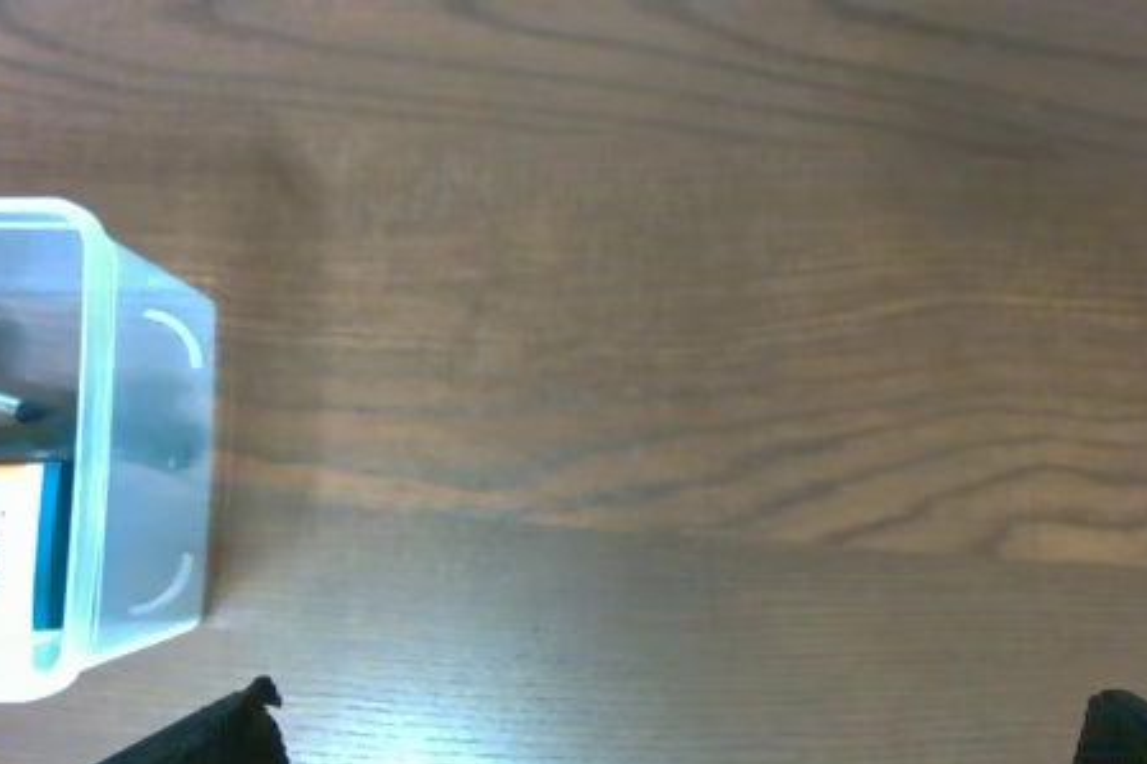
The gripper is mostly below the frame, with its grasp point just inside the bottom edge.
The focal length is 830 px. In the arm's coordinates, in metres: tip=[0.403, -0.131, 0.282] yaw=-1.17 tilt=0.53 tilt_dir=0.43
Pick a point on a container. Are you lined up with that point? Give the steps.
Container: pixel (47, 315)
Going straight down, the gripper lands at: (686, 598)
Gap right in the picture ≈ -0.310 m
Gap up in the picture ≈ 0.133 m
Picture right, in the arm's axes = (cos(yaw), sin(yaw)) = (cos(-1.17), sin(-1.17)) = (0.390, -0.921)
Picture up, in the arm's axes = (-sin(yaw), cos(yaw)) = (0.921, 0.390)
Move = gap right × picture right + gap up × picture up = -0.310 × (0.390, -0.921) + 0.133 × (0.921, 0.390) = (0.002, 0.337) m
Target = tip + move = (0.403, -0.131) + (0.002, 0.337) = (0.405, 0.206) m
Distance to move = √(0.002² + 0.337²) = 0.337 m
Lined up (within 0.02 m)? 0.337 ≥ 0.02, so no
